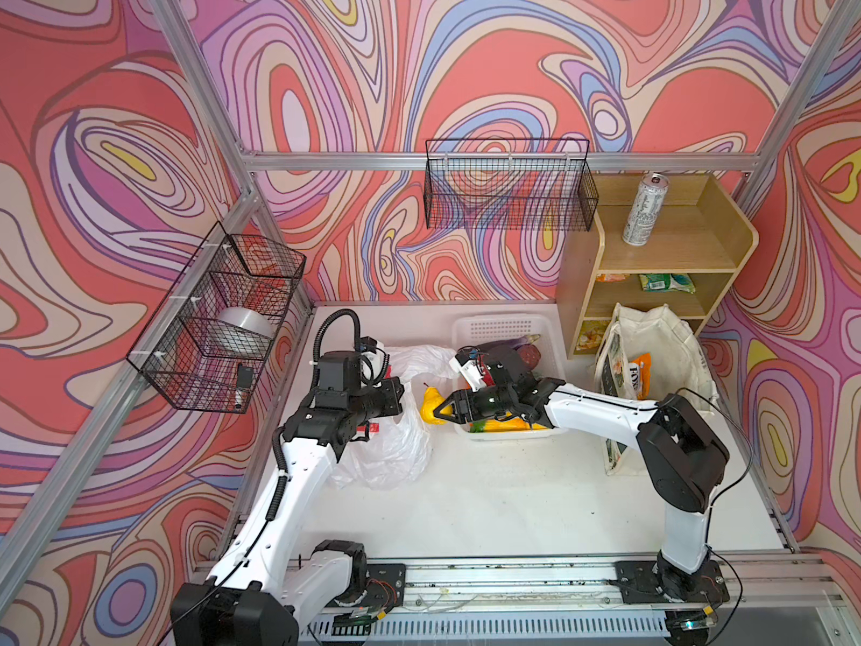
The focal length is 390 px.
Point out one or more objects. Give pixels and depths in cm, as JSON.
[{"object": "silver tape roll", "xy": [249, 318], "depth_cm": 74.9}, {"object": "wooden shelf unit", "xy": [596, 272], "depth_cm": 86.4}]
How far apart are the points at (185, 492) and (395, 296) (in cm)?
72.8
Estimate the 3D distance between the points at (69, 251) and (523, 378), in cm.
69.5
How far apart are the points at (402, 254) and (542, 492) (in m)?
0.745
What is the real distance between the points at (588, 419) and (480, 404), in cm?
25.9
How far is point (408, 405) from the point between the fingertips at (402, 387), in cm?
4.2
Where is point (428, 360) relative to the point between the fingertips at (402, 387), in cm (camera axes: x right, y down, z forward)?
4.8, -5.3, 3.7
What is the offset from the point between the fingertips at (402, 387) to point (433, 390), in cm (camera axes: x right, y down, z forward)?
5.6, 1.3, 6.0
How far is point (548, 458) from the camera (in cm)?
91.5
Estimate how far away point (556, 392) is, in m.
0.663
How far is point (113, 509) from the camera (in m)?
0.599
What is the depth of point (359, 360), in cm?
63.0
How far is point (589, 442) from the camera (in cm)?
93.7
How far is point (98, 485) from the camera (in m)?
0.579
